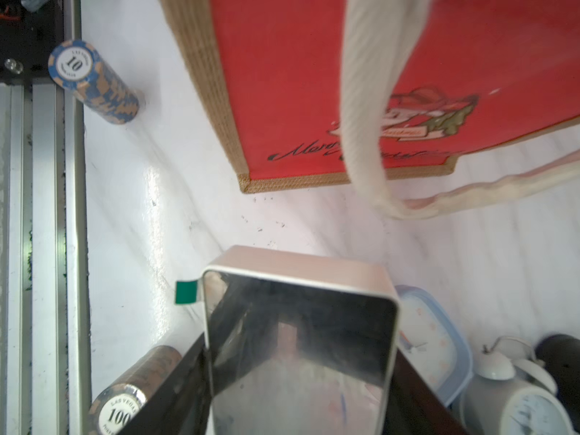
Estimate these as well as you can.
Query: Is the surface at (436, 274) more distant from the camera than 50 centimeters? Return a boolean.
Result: False
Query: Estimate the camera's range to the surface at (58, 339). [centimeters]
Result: ~22.7 centimeters
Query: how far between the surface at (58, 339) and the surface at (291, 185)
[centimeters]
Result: ~25.6 centimeters
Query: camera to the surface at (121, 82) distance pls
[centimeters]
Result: ~22.9 centimeters
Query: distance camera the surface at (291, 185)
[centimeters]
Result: ~26.0 centimeters
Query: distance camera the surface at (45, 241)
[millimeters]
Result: ~233 millimeters
